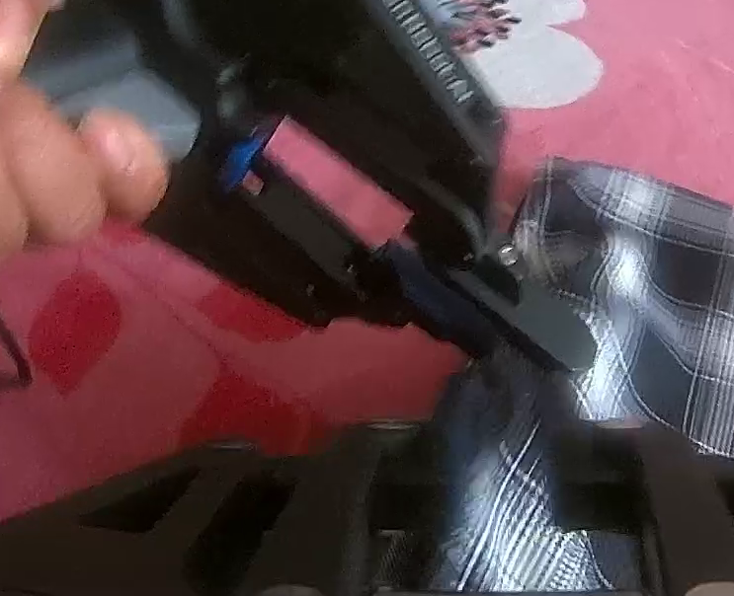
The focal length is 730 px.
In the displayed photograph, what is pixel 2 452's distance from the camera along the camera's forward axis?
0.230 meters

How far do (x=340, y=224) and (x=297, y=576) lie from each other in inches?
5.86

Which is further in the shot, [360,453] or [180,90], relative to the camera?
[180,90]

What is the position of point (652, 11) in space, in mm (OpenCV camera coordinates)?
(194, -199, 458)

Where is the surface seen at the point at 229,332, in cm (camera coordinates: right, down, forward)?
(-5.0, 1.3, 26.8)

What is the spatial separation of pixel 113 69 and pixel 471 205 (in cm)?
8.8

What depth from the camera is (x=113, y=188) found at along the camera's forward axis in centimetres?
15.0

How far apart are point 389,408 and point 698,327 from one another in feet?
0.377

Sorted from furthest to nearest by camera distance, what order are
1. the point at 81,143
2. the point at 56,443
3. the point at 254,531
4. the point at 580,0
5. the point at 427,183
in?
the point at 580,0 > the point at 56,443 > the point at 427,183 > the point at 81,143 > the point at 254,531

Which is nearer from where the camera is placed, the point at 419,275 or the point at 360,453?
the point at 360,453

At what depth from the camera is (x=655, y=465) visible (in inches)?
3.21

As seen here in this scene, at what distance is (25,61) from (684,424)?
211 millimetres

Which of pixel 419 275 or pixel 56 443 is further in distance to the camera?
pixel 56 443

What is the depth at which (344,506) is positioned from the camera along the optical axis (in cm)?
7.6

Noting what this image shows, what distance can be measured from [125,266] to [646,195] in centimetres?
21.7

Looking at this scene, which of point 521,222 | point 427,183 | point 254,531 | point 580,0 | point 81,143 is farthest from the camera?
point 580,0

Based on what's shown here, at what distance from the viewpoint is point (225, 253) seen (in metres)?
0.207

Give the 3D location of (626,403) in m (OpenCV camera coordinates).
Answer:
(0.082, 0.035, 0.225)

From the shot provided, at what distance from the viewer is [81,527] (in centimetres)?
7.1

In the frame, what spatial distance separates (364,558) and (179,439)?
0.595ft

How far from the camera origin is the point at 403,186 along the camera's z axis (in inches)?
6.70

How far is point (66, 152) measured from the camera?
0.137 m

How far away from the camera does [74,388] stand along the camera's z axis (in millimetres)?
250
